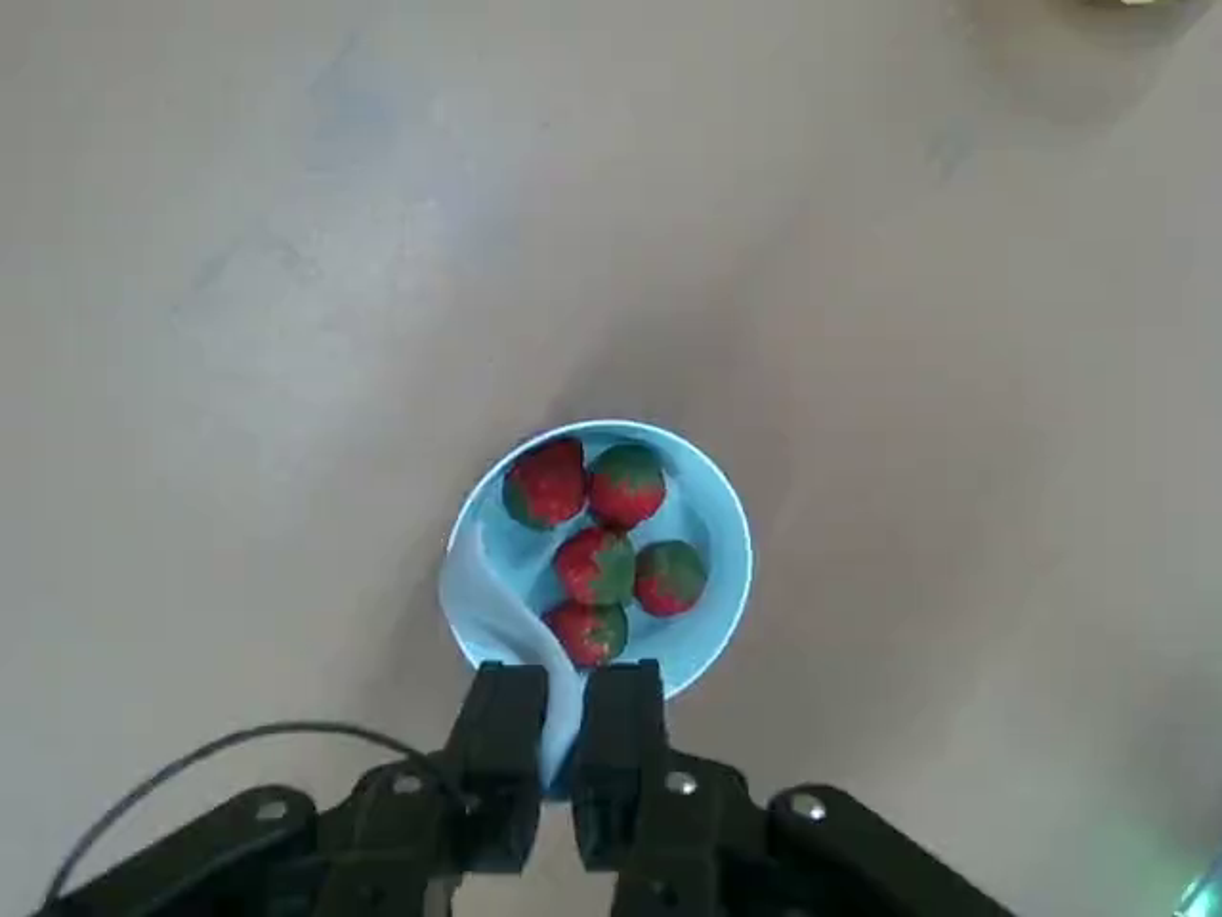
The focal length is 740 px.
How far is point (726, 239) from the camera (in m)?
0.318
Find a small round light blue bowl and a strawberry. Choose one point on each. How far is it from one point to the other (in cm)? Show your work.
Small round light blue bowl: at (701, 514), depth: about 31.2 cm
Strawberry: at (596, 564), depth: about 28.4 cm
Gap across the image: about 4.7 cm
Depth gap = 31.2 - 28.4 = 2.8 cm
Straight-line distance = sqrt(gap across the image^2 + depth gap^2) = sqrt(4.7^2 + 2.8^2) = 5.5 cm
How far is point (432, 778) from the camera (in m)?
0.102
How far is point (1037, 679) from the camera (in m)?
0.394
